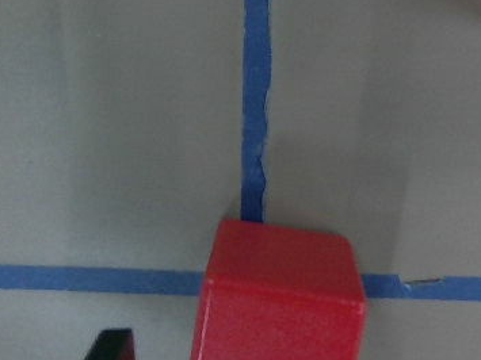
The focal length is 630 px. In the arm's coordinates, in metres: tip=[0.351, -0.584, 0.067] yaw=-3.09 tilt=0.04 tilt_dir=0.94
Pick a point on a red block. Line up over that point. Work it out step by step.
Red block: at (282, 298)
Going straight down, the gripper lands at: (317, 296)
Error right in the picture: about -0.010 m
Error up in the picture: about 0.000 m
Picture right, in the arm's axes = (cos(yaw), sin(yaw)) = (cos(-3.09), sin(-3.09)) = (-0.999, -0.052)
Picture up, in the arm's axes = (-sin(yaw), cos(yaw)) = (0.052, -0.999)
Move = error right * picture right + error up * picture up = -0.010 * (-0.999, -0.052) + 0.000 * (0.052, -0.999) = (0.010, 0.001) m
Goal = tip + move = (0.351, -0.584) + (0.010, 0.001) = (0.361, -0.583) m
Length of the move = sqrt(0.010^2 + 0.001^2) = 0.010 m
Already lined up (within 0.02 m)? 0.010 < 0.02, so yes
